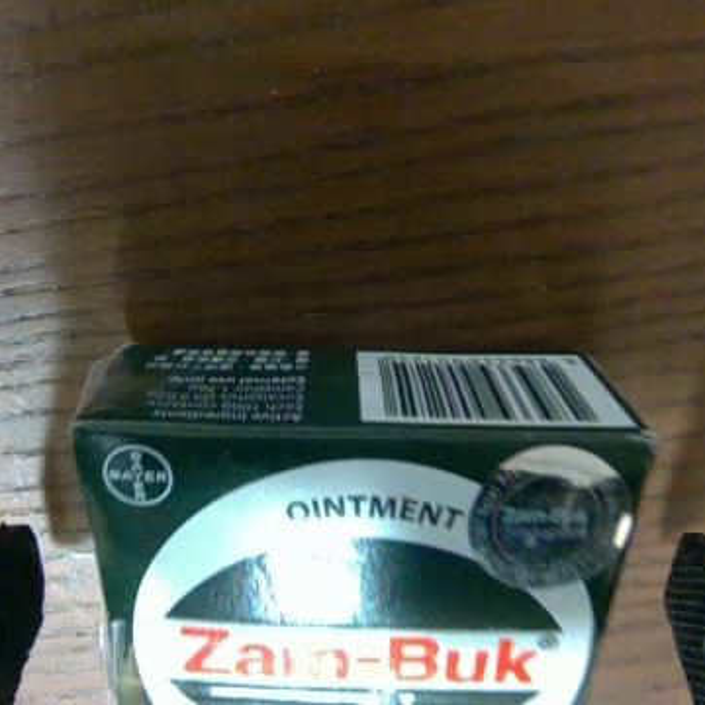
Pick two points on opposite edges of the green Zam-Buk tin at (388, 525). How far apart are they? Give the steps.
Real size ≈ 6.0 cm
Edge pixels: (93, 525), (633, 525)
Size in pixels = 633 - 93 = 540 px
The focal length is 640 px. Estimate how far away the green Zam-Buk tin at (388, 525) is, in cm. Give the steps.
Depth = focal length × real size / size in pixels = 640 × 6.0 / 540 = 7.1 cm
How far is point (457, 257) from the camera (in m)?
0.08
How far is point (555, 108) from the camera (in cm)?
7.7
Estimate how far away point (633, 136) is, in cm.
7.8
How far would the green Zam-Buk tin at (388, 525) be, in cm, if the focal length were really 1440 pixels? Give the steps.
Depth = focal length × real size / size in pixels = 1440 × 6.0 / 540 = 16.0 cm
